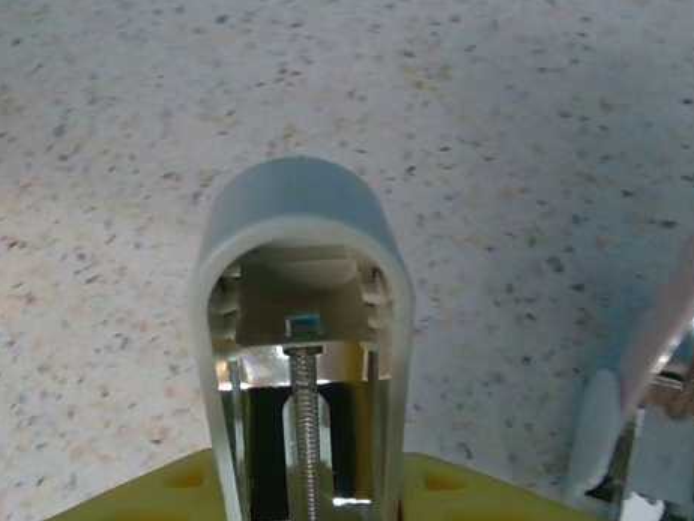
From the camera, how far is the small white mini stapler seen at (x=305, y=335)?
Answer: about 64 millimetres
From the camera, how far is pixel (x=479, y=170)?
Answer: about 159 millimetres
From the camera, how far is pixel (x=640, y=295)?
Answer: about 147 millimetres
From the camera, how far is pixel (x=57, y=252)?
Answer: about 175 millimetres
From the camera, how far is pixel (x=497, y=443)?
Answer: about 146 millimetres
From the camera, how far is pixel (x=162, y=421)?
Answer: about 161 millimetres
